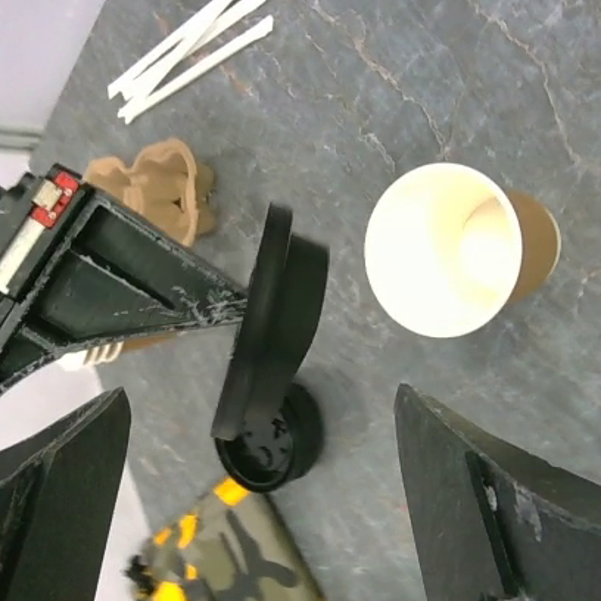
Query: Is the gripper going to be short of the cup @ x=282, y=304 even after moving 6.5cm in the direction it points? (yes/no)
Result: No
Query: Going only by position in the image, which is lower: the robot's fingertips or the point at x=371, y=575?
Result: The point at x=371, y=575
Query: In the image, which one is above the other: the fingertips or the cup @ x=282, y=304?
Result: The cup @ x=282, y=304
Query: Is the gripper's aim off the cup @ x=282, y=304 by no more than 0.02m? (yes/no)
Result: Yes
